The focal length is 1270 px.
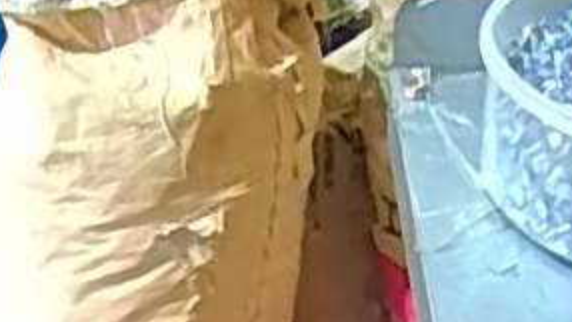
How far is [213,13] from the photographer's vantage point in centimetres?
121.4

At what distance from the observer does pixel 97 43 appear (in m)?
1.21

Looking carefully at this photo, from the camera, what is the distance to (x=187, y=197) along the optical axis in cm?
123.0

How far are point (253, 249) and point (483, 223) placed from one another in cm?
78.4

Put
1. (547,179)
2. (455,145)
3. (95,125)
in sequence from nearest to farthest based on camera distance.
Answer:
1. (547,179)
2. (455,145)
3. (95,125)

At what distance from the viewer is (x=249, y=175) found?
1243 mm

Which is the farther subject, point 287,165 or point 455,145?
point 287,165

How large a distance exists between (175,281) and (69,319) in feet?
0.37

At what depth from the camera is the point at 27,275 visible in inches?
50.93

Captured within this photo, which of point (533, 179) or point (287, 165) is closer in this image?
point (533, 179)

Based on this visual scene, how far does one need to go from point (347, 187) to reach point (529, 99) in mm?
1125

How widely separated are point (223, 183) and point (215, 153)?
3.3 cm

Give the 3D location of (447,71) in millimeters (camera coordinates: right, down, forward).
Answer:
(77, -43, 608)

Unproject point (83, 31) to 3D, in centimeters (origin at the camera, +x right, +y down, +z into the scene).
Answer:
(-18.9, -12.1, 121.1)

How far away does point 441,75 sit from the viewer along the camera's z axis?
605 millimetres

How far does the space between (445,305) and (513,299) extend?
0.03m

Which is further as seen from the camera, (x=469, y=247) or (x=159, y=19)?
(x=159, y=19)

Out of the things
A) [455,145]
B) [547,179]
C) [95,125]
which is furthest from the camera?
[95,125]

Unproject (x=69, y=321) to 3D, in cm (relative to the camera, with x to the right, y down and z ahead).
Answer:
(-21.3, 15.7, 126.5)

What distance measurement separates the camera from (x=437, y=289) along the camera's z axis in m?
0.48

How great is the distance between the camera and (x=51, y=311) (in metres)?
1.27

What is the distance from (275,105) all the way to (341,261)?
427mm

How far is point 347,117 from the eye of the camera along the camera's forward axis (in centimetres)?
159.4
